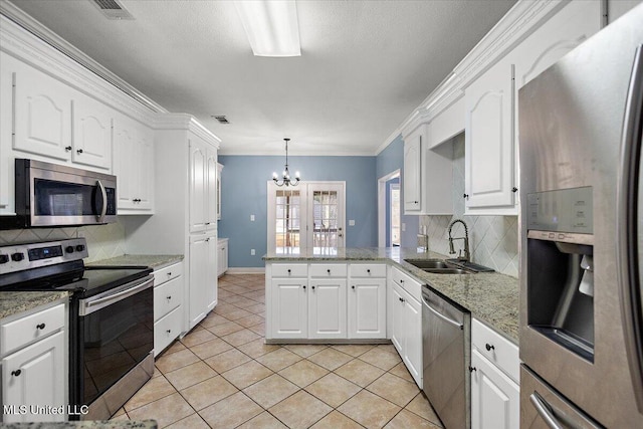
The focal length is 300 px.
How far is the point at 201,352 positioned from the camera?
2729mm

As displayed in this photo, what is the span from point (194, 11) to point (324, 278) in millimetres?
2232

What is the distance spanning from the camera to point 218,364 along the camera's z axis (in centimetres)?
251

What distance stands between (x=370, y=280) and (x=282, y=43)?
6.85ft

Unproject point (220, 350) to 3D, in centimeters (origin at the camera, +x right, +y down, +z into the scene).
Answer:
(-94, 127, 276)

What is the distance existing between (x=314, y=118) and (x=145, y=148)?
2041 mm

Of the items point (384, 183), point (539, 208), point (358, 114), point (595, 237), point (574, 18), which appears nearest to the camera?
point (595, 237)

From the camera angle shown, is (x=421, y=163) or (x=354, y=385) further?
(x=421, y=163)

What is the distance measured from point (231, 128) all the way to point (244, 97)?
1319 millimetres

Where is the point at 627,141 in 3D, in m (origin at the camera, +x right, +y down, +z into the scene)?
(0.56, -0.13, 0.54)

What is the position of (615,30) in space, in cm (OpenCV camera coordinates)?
(59, -37, 59)

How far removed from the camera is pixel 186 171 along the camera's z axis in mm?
3020

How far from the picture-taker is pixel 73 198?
1.99m

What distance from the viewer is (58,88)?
6.28ft

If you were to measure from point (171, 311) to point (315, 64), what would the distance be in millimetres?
2563

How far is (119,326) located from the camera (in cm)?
193

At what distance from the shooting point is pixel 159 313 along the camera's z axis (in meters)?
2.53

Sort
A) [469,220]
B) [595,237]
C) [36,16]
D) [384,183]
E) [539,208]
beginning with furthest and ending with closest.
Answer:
[384,183]
[469,220]
[36,16]
[539,208]
[595,237]

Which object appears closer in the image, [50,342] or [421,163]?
[50,342]

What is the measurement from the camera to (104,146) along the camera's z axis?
2342mm

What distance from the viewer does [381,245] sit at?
597 cm

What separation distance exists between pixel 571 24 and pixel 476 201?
0.92 m

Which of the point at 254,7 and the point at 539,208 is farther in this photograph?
the point at 254,7
